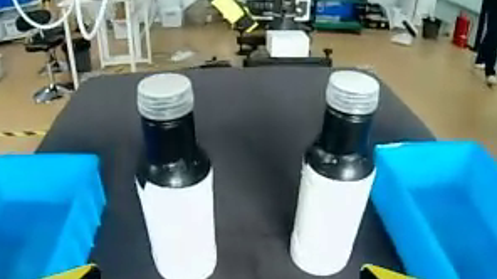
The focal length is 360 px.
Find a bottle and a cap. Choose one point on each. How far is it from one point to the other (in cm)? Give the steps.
Bottle: at (338, 162), depth ≈ 27.3 cm
Cap: at (167, 94), depth ≈ 23.0 cm
Gap across the image ≈ 13.3 cm
Depth gap = 27.3 - 23.0 = 4.3 cm
Distance = sqrt(gap across the image^2 + depth gap^2) = sqrt(13.3^2 + 4.3^2) = 14.0 cm
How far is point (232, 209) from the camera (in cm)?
42.8
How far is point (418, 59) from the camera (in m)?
3.175
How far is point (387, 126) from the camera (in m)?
0.595
